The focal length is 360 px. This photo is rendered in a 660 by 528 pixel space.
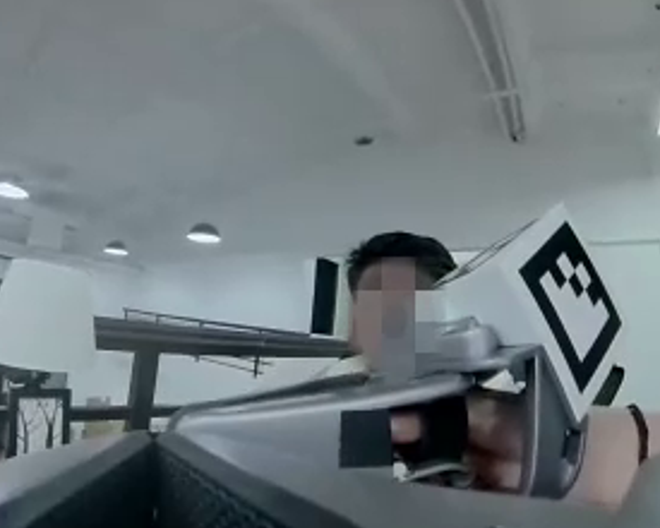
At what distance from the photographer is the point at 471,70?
3.586 metres

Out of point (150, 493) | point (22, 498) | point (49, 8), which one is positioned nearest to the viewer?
point (22, 498)

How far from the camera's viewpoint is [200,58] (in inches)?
114.59

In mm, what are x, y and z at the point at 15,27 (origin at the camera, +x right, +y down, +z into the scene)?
(-2391, -2101, 1918)

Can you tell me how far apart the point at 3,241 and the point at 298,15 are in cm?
618.8

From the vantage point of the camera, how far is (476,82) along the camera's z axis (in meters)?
3.748

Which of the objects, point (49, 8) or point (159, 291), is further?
point (159, 291)

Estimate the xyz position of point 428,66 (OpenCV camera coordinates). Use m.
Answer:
(1.041, -1.815, 3.466)

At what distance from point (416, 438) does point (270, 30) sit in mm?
3381

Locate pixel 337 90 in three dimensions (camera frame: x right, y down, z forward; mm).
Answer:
(161, -1707, 3604)

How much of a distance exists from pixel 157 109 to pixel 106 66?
74.2cm

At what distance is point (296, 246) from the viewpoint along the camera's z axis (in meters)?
6.059

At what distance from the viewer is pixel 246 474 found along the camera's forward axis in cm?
7.8

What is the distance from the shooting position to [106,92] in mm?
2947

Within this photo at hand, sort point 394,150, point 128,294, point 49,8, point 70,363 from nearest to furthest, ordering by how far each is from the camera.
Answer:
point 70,363, point 49,8, point 394,150, point 128,294

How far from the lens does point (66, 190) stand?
168.49 inches

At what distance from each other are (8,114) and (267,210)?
382.1 cm

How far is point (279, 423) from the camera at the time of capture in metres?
0.118

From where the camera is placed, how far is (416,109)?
13.191ft

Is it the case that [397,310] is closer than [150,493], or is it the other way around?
[150,493]

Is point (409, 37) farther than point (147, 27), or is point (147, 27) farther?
point (409, 37)

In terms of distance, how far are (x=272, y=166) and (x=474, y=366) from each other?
4713 millimetres

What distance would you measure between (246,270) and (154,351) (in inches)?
213.25
